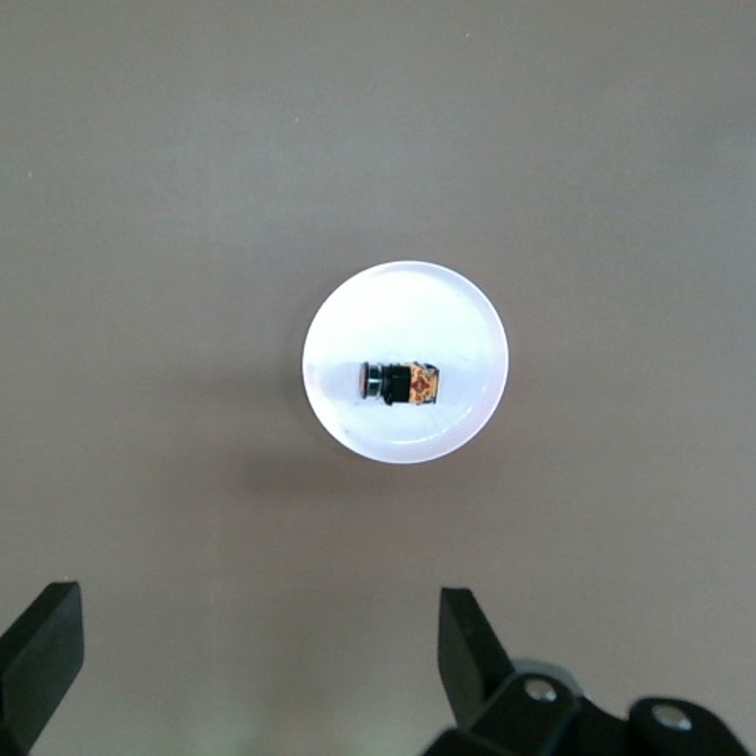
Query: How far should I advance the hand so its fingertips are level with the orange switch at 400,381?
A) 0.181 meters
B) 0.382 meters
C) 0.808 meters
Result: B) 0.382 meters
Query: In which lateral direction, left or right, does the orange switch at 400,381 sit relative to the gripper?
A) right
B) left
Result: A) right
